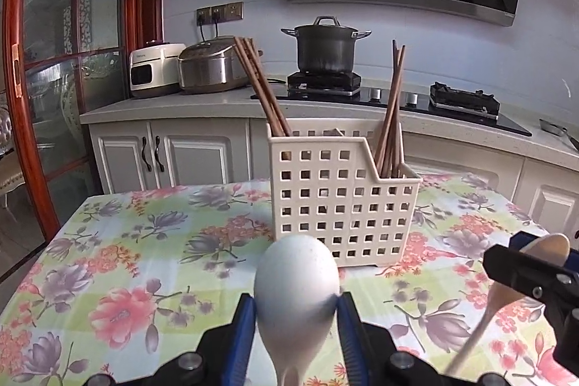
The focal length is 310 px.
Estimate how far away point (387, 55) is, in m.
1.096
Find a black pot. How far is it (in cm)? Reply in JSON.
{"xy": [324, 46], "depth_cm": 84.1}
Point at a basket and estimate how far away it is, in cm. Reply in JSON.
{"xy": [329, 193], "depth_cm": 28.3}
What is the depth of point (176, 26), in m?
1.280
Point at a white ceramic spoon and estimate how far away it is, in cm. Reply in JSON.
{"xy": [296, 286], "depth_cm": 11.7}
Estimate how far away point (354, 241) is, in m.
0.317
